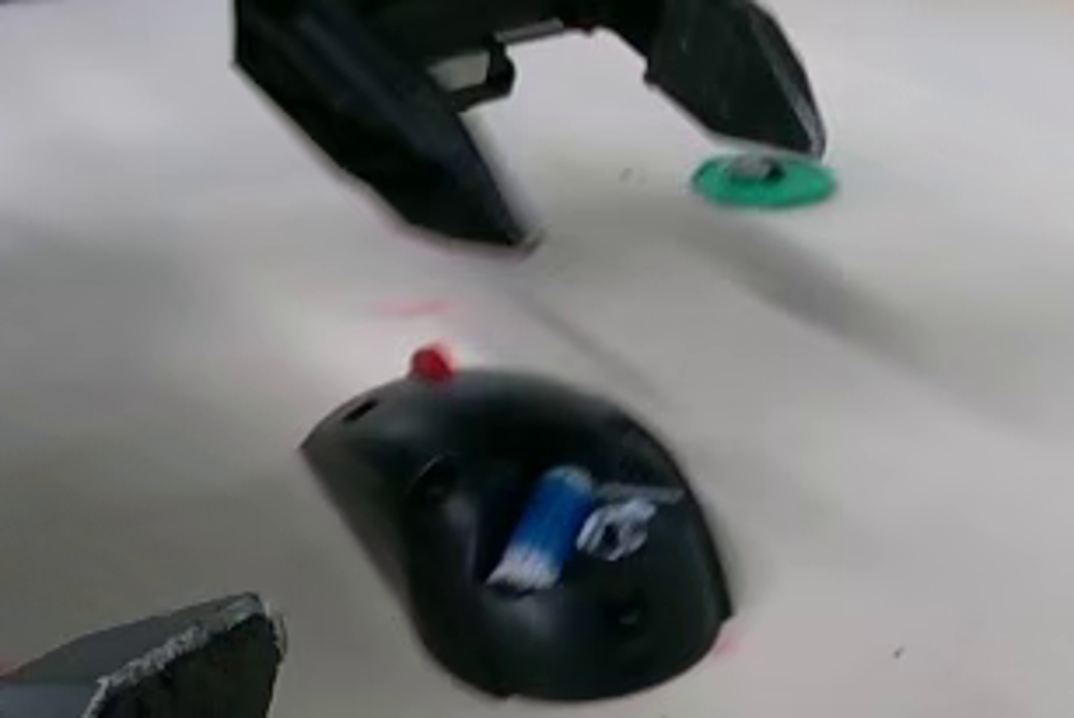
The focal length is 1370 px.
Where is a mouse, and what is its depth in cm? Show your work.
Position in the image: (435, 457)
Opposite edges: (405, 605), (659, 444)
Apparent span = √((659 − 405)² + (605 − 444)²) = 301 px
True span ≈ 5.8 cm
Distance = focal length × true span ÷ apparent span = 1370 × 5.8 ÷ 301 = 26.4 cm
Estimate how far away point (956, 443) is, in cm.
31.3
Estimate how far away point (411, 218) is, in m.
0.253
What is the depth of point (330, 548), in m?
0.285
